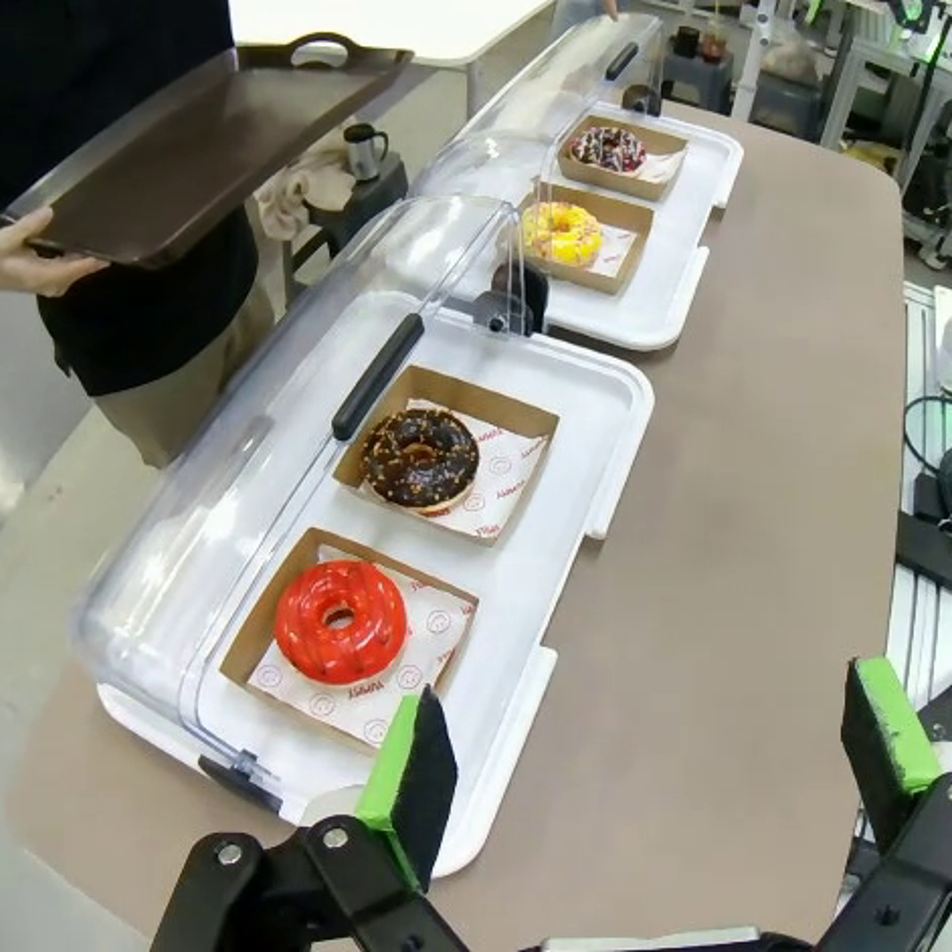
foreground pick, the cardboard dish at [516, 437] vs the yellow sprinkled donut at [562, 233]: the cardboard dish
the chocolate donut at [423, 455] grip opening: 9.0 cm
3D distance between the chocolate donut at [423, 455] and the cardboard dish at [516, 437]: 8.3 cm
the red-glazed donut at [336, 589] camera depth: 48.8 cm
